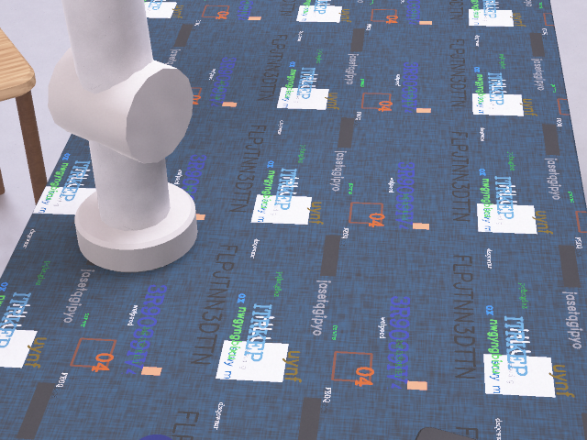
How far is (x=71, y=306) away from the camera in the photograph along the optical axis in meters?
1.08

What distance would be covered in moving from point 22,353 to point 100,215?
172 mm

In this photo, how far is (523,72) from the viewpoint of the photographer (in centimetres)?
142.6

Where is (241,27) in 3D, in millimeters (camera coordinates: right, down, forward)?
(-69, -257, 1545)

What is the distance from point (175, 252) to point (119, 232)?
0.06 meters

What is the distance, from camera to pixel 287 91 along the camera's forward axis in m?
1.40

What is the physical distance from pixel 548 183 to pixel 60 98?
520 millimetres

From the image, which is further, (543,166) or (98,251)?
(543,166)

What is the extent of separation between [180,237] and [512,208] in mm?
345

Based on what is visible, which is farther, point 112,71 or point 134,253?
point 134,253

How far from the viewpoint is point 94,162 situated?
1.09m

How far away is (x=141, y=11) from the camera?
39.58 inches

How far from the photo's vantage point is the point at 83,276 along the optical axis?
1119mm

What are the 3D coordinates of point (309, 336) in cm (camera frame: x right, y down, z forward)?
(1.4, 10.5, 104.0)

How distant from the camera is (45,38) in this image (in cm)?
305.4

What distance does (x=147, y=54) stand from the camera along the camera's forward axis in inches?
40.56

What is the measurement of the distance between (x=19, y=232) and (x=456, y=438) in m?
1.59

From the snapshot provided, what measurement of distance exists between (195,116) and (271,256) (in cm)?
28.7

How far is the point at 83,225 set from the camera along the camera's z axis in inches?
44.36

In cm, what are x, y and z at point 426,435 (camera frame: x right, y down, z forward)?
(10.7, 17.4, 92.8)

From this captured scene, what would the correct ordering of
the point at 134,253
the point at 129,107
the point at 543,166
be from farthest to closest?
the point at 543,166
the point at 134,253
the point at 129,107

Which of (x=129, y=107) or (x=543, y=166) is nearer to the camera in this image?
(x=129, y=107)

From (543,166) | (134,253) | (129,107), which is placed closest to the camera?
(129,107)
